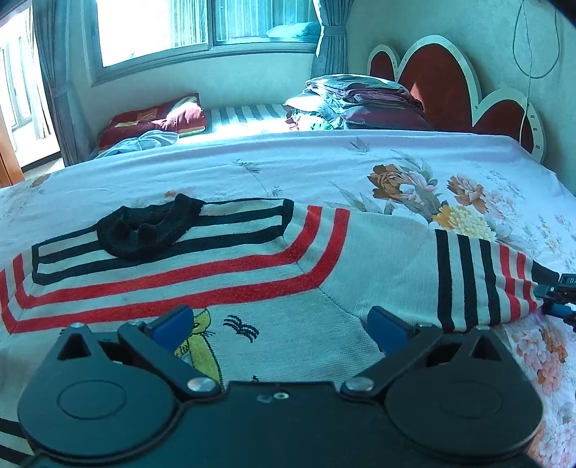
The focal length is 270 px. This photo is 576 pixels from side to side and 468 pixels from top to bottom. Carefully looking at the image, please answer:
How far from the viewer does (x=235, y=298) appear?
256mm

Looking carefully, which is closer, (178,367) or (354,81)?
(178,367)

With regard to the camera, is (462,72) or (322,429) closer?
(322,429)

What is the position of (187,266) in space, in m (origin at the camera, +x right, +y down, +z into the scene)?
(-0.105, 0.025, 0.286)

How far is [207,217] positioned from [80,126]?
6.070 feet

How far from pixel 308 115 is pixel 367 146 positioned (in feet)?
2.64

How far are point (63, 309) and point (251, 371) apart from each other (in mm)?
234

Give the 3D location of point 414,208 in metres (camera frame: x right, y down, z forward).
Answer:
(0.204, -0.054, 0.375)

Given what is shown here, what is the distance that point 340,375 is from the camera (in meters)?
0.20

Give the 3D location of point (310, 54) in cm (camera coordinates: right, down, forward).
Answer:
(20.7, -136.3, 157.3)

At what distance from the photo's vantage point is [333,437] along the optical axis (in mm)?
44

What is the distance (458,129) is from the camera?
1.05m

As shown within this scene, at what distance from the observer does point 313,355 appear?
0.21 m

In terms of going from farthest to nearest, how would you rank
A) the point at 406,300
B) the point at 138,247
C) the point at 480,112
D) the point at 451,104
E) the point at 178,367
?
1. the point at 451,104
2. the point at 480,112
3. the point at 138,247
4. the point at 406,300
5. the point at 178,367

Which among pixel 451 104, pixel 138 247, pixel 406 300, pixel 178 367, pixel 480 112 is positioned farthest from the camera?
pixel 451 104

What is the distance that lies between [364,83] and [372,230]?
1.02 metres

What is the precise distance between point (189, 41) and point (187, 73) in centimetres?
27.5

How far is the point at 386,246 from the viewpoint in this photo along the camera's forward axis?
0.31m

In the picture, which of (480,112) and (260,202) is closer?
(260,202)

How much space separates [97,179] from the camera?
43.1 centimetres

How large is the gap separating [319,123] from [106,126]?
151.1 centimetres

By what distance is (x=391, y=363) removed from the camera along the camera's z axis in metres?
0.07

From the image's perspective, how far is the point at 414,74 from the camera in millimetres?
1215
